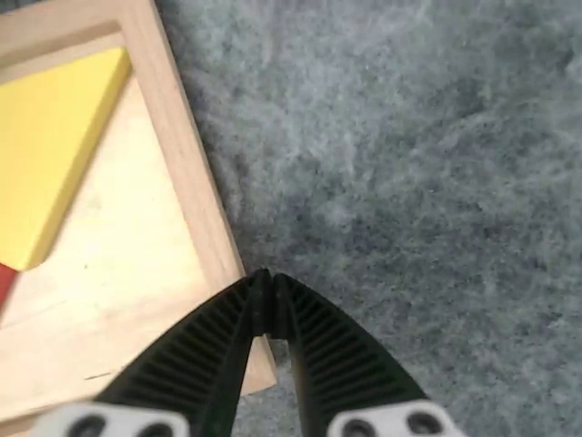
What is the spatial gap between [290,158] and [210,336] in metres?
0.06

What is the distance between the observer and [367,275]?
0.13 meters

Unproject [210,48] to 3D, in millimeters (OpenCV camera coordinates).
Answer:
(-23, -49, 124)

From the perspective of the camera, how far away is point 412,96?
126 millimetres

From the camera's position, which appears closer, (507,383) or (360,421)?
(360,421)

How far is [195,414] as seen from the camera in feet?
0.26

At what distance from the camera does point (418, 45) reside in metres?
0.12

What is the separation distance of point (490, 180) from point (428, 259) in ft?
0.10

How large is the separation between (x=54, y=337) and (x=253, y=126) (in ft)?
0.30

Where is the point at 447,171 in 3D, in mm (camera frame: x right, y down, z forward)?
(50, -13, 129)

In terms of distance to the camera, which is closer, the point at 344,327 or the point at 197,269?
the point at 344,327

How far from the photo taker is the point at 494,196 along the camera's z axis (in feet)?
0.43

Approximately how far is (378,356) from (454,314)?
0.181 feet

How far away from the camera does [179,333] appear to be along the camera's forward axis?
9.8cm

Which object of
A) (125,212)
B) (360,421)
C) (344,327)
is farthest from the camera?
(125,212)

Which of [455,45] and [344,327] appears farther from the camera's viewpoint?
[455,45]

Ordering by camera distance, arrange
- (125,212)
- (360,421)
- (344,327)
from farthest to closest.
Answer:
1. (125,212)
2. (344,327)
3. (360,421)

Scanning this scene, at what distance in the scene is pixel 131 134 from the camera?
12.3 cm

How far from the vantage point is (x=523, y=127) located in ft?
0.42

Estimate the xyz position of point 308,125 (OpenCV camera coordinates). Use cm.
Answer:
(0.7, -2.7, 12.7)

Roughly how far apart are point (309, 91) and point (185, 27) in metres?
0.04

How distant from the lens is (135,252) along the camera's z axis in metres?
0.12

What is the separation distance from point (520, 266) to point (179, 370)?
0.11 m
